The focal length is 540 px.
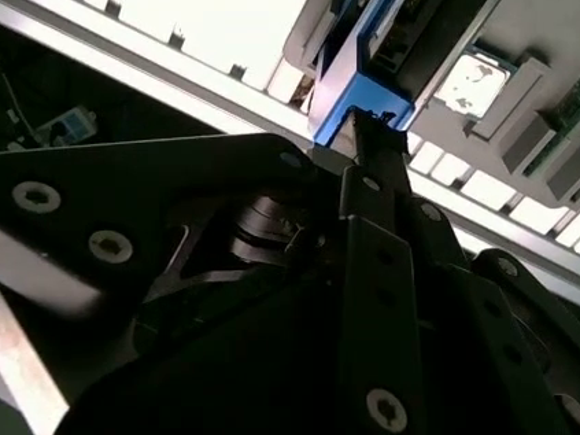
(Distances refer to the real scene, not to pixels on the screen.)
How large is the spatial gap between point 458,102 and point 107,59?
0.209 meters

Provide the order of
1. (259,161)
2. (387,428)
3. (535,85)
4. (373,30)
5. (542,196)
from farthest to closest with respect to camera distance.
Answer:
(542,196) > (535,85) > (373,30) > (259,161) > (387,428)

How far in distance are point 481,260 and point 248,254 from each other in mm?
53

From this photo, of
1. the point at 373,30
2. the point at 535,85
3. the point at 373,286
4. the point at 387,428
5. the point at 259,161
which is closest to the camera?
the point at 387,428

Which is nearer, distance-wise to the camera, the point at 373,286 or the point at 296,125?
the point at 373,286

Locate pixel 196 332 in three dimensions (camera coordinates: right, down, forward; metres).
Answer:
(-0.012, 0.015, 0.074)

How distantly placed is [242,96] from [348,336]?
277 mm

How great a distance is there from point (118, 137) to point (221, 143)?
1233 mm

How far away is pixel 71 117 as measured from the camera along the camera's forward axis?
1.230 metres

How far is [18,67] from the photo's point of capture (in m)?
1.196

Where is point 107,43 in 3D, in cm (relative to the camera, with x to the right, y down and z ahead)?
(-10.9, -10.4, 32.2)

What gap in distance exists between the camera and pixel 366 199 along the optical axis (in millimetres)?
116

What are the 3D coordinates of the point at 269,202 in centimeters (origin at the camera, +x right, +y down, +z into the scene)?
(-0.4, -0.3, 11.2)

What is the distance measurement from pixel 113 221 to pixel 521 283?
0.280 ft

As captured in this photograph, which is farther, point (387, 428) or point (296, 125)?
point (296, 125)

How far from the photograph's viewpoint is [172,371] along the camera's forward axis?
0.221ft

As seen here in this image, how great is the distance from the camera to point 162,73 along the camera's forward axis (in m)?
0.330

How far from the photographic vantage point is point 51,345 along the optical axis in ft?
0.240

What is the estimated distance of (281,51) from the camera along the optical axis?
1.027 ft

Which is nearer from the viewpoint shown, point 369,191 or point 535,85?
point 369,191

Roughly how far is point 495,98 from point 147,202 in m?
0.262

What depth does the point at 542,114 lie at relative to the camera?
0.312 metres

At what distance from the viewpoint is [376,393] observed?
0.067 meters
